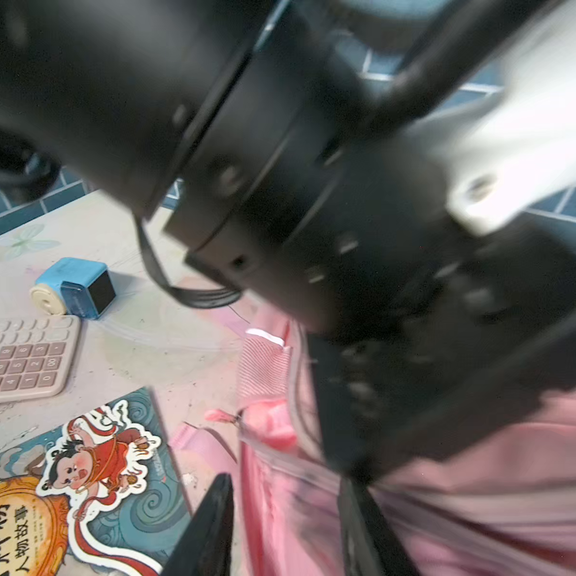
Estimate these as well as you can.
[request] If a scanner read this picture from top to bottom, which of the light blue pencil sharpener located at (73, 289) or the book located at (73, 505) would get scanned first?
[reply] The light blue pencil sharpener
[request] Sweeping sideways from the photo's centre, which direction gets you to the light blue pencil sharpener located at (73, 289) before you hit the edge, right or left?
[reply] Left
